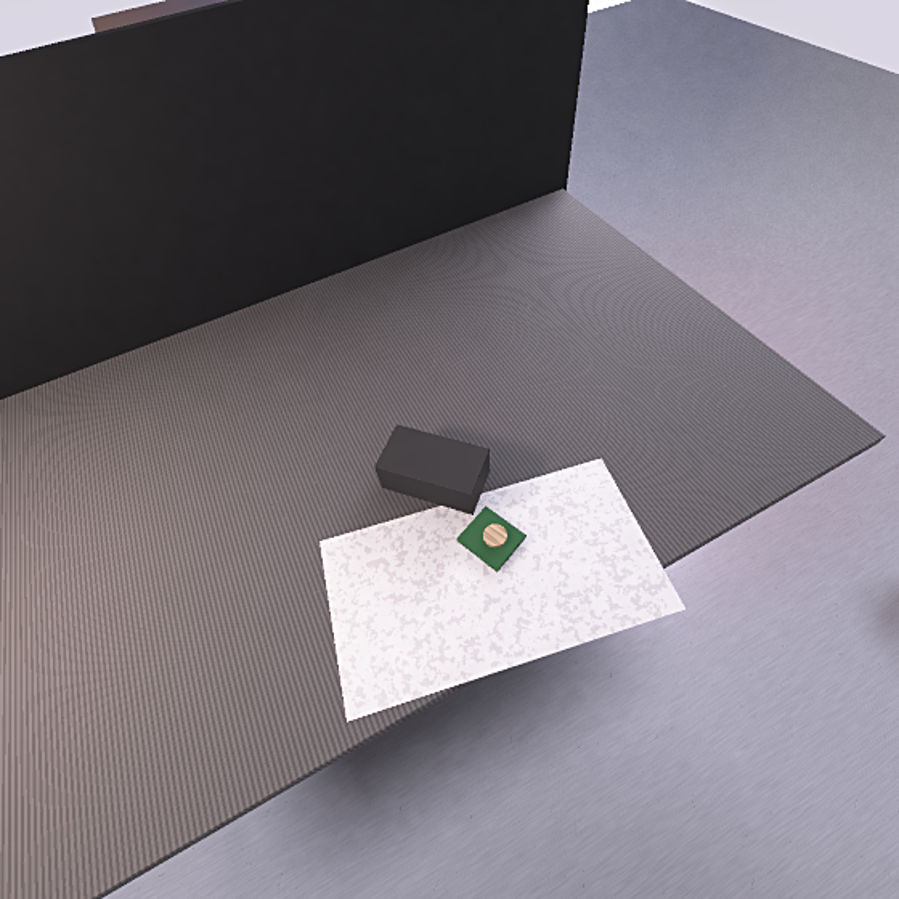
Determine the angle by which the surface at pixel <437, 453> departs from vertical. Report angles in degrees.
90°
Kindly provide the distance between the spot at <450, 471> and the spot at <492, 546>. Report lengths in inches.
5.6 inches
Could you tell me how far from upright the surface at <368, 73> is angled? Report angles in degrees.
0°
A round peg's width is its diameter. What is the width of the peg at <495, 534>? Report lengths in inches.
1.5 inches
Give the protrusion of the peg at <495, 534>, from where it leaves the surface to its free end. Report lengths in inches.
0.3 inches
